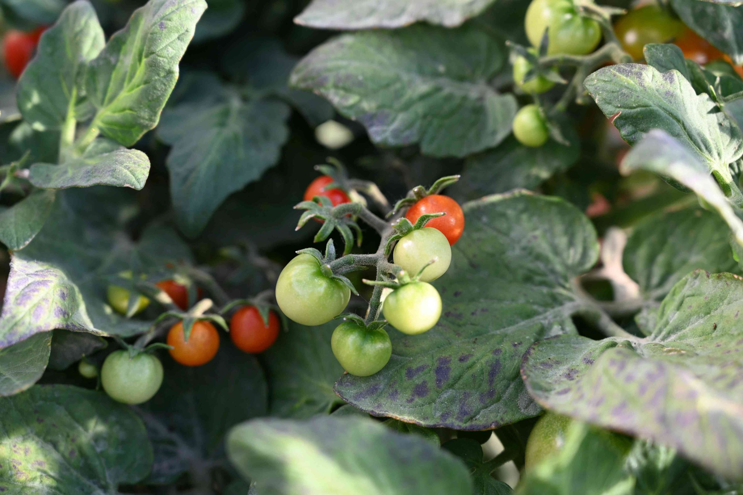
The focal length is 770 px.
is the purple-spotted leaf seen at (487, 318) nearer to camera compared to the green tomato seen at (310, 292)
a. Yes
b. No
b
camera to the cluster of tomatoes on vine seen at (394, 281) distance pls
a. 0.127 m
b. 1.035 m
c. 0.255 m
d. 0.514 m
c
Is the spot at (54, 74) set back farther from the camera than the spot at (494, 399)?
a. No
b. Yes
b
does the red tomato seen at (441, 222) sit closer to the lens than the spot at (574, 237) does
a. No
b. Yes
b
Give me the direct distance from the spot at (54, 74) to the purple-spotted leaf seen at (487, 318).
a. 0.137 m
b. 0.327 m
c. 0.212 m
c
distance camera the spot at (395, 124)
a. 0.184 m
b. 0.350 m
b
